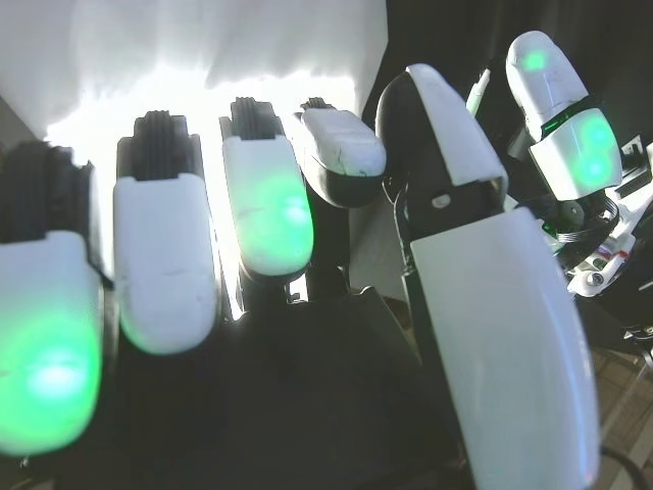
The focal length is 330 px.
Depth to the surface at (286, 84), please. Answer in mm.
519
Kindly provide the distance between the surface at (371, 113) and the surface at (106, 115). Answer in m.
0.547
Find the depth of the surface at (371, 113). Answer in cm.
74.3
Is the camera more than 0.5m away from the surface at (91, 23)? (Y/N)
N.
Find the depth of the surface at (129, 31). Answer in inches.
13.0
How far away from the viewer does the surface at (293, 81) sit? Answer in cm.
52.3
